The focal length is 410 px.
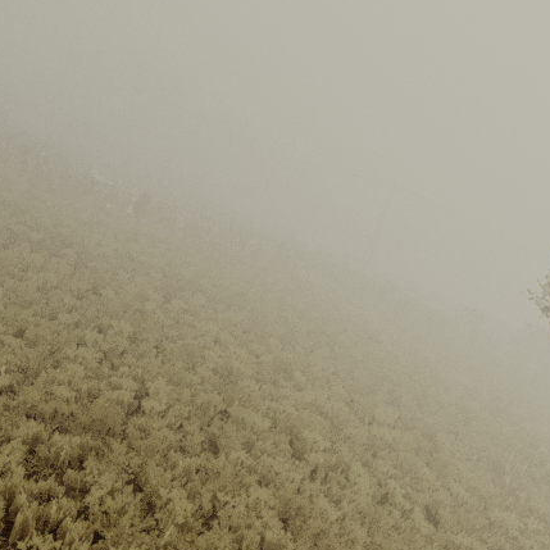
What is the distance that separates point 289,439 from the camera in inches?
358

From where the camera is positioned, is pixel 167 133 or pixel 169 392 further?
pixel 167 133

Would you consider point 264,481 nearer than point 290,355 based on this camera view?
Yes

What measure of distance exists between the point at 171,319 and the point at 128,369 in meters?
3.71

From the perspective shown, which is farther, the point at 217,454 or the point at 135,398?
the point at 135,398

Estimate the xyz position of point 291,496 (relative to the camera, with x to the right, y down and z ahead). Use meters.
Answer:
(0.31, 3.64, 6.88)

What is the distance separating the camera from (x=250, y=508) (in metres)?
6.72

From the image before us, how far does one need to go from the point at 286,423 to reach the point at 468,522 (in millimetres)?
4109

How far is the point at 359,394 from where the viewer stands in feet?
41.9

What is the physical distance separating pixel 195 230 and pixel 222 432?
2238cm

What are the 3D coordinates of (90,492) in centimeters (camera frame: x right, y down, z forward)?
(-243, 292, 595)

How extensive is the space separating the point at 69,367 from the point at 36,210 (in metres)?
12.5

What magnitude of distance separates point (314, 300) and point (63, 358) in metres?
16.3

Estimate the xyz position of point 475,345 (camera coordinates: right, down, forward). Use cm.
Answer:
(1362, 480, 2659)

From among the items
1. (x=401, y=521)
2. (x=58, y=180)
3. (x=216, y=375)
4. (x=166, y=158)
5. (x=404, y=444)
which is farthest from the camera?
(x=166, y=158)

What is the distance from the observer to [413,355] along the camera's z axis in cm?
1947

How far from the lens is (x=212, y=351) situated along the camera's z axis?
447 inches

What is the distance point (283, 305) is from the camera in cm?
2019

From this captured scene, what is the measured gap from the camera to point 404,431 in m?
11.1

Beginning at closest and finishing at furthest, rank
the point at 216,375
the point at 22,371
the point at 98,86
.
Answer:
1. the point at 22,371
2. the point at 216,375
3. the point at 98,86

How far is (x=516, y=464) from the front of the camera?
11.3 meters

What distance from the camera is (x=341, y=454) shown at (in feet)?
30.8

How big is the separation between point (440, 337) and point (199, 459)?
2391 centimetres
